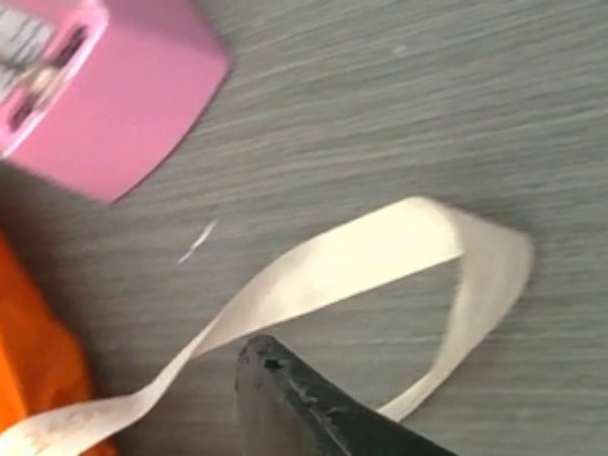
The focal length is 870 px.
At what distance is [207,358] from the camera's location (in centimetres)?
36.0

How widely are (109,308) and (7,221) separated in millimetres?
98

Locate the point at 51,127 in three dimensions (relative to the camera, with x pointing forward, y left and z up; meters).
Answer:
(0.351, 0.105, 0.042)

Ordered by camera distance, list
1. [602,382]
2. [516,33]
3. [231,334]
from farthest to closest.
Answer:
[231,334] → [516,33] → [602,382]

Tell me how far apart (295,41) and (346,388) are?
0.139 metres

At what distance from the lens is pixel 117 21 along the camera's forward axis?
0.334m

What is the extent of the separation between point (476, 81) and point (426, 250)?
0.059 metres

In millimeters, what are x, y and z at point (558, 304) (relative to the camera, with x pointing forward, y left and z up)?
(286, -75, -23)

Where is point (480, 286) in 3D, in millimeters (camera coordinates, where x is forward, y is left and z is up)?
(299, -55, -19)

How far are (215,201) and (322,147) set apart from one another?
0.177ft

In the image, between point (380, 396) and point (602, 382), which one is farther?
point (380, 396)

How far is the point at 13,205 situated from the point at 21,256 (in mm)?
31

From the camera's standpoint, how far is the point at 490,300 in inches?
11.68

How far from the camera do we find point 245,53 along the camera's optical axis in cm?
37.3

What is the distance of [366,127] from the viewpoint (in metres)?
0.334

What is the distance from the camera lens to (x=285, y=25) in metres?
0.363

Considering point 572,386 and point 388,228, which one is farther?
point 388,228

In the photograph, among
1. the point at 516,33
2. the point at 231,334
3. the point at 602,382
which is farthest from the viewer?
the point at 231,334

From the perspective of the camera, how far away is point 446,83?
320mm

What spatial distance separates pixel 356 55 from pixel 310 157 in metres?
0.042

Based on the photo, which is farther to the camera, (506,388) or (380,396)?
(380,396)

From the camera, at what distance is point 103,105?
35.3 cm

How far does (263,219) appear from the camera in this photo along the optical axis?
0.355 metres
